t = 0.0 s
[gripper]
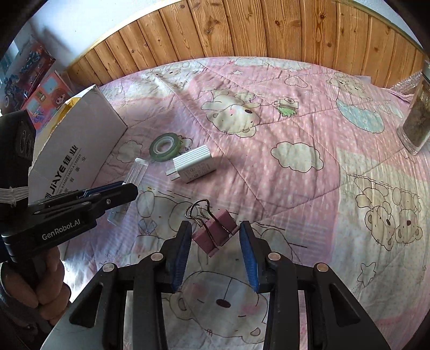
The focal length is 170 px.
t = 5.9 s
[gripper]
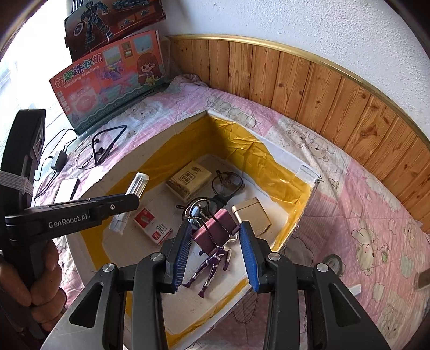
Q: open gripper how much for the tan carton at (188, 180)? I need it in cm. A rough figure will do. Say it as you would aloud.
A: eight centimetres
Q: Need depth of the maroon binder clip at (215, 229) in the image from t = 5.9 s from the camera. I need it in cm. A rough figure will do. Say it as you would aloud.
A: twelve centimetres
